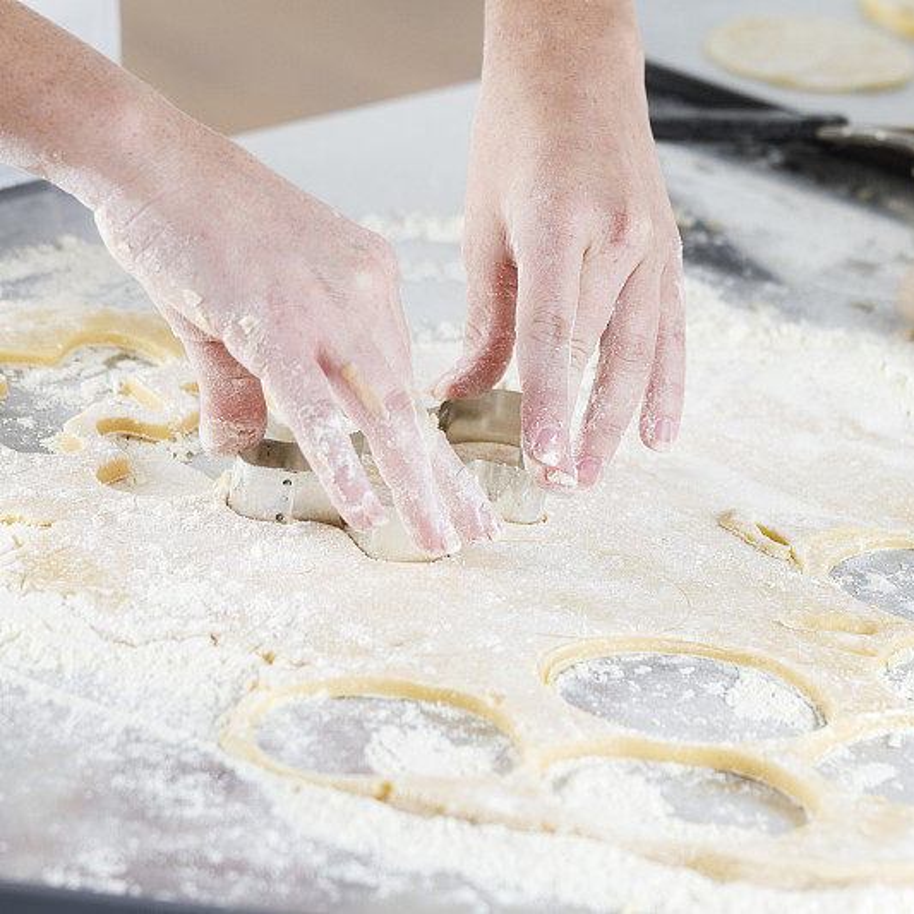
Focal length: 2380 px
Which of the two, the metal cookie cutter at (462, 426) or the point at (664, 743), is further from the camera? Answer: metal cookie cutter at (462, 426)
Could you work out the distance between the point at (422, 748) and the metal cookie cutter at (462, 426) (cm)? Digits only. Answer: 13.2
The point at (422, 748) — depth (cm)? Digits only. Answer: 59.6
